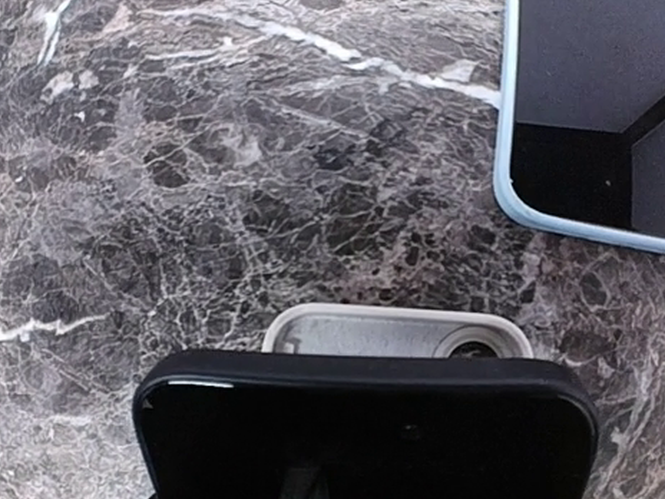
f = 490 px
Pick the nearer of the surface at column 242, row 288 and the surface at column 536, row 406. the surface at column 536, row 406
How far is the surface at column 500, row 7 located from the surface at column 138, row 105? approximately 5.4 in
In this picture, how far from the camera is the surface at column 500, row 7? approximately 6.3 in
